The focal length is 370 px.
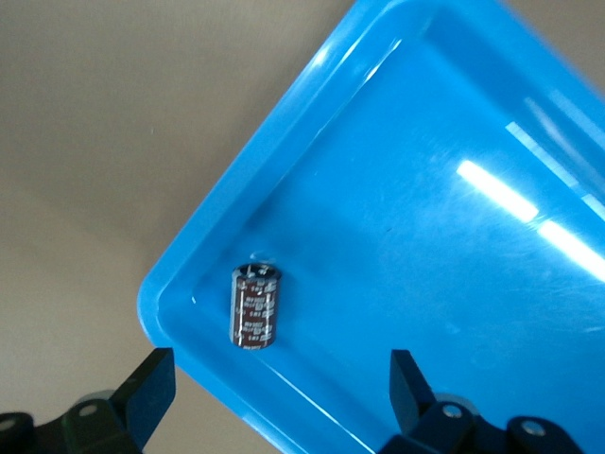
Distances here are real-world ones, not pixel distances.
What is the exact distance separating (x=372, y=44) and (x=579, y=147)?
0.11 meters

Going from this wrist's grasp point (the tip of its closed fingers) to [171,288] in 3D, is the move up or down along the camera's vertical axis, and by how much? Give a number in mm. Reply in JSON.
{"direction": "up", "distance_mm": 27}

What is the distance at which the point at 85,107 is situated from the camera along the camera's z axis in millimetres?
233

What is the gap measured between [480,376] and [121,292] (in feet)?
0.83

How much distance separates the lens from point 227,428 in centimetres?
27.8

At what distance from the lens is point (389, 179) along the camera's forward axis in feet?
0.69

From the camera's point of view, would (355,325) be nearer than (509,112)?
No

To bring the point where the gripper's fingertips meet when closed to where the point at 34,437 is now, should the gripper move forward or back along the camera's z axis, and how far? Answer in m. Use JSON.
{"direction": "back", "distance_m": 0.065}

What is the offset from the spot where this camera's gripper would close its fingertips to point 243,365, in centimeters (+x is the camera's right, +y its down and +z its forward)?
(-3.2, 2.9, 8.2)

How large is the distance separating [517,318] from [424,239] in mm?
75

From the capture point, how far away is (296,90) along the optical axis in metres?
0.18

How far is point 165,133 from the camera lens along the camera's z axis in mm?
229

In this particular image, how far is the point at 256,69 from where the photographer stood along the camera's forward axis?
21.1 centimetres

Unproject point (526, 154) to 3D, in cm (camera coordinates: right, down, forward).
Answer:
(12.0, -4.2, 19.8)

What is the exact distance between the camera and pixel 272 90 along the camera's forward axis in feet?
0.70

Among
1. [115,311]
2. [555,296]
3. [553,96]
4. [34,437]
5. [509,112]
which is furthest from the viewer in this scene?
[115,311]

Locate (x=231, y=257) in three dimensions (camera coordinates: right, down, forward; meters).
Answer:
(-0.048, 0.017, 0.239)

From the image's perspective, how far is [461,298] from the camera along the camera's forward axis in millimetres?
223

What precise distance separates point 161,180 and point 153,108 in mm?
44

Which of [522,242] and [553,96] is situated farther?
[522,242]

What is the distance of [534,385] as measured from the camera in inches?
9.03

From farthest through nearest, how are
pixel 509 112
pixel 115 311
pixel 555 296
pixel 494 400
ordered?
pixel 115 311 > pixel 494 400 > pixel 555 296 > pixel 509 112

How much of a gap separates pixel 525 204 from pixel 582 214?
0.102 ft

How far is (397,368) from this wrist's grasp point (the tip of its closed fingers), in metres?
0.05

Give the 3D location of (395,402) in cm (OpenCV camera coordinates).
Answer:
(3.5, 6.6, 14.1)

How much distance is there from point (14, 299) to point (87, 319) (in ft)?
0.20

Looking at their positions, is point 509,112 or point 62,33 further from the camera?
point 62,33
